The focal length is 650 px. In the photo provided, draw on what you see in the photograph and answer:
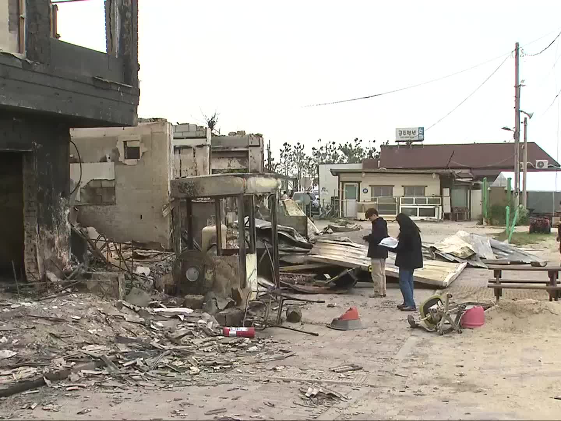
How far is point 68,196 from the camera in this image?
34.0 feet

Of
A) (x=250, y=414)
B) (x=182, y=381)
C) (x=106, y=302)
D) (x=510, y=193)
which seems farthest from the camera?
(x=510, y=193)

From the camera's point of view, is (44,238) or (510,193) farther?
(510,193)

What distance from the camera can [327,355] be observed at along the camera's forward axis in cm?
802

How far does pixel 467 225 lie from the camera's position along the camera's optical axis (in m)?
35.8

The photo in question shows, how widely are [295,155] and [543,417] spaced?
62.8m

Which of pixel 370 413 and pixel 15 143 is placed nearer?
pixel 370 413

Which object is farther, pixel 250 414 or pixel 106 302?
pixel 106 302

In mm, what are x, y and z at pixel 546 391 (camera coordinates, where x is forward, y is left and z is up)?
(6173, -2527, -1720)

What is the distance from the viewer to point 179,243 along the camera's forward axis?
461 inches

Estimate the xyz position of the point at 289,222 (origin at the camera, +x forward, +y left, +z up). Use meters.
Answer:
(19.60, -0.28, -0.37)

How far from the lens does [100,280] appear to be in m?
9.64

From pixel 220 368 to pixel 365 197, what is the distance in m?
35.1

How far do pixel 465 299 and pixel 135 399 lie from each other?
809cm

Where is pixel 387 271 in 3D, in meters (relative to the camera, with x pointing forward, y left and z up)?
(14.32, -2.37, -1.34)

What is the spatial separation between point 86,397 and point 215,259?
5220 mm

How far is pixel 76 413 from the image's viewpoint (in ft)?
17.9

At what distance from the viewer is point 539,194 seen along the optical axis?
4063 cm

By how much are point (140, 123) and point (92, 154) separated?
1606 mm

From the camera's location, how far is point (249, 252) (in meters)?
11.3

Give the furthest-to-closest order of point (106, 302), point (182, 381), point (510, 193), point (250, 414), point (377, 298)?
1. point (510, 193)
2. point (377, 298)
3. point (106, 302)
4. point (182, 381)
5. point (250, 414)

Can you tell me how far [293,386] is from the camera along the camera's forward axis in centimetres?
649

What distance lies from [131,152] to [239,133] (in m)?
6.78
